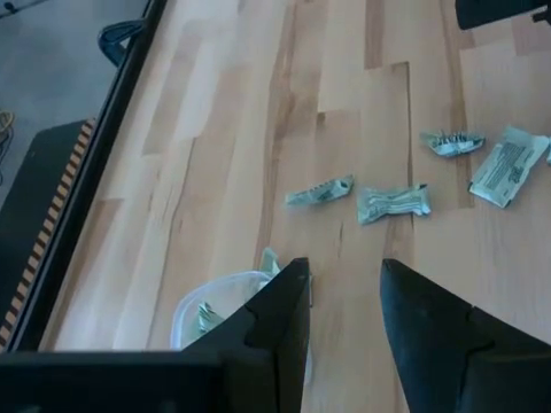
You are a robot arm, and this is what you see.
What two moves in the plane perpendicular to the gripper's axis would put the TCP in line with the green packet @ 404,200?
5.7 centimeters to the right, 3.2 centimeters down
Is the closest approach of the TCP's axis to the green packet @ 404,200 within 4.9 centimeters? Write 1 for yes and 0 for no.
0
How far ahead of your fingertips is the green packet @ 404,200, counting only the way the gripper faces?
About 16.4 centimeters
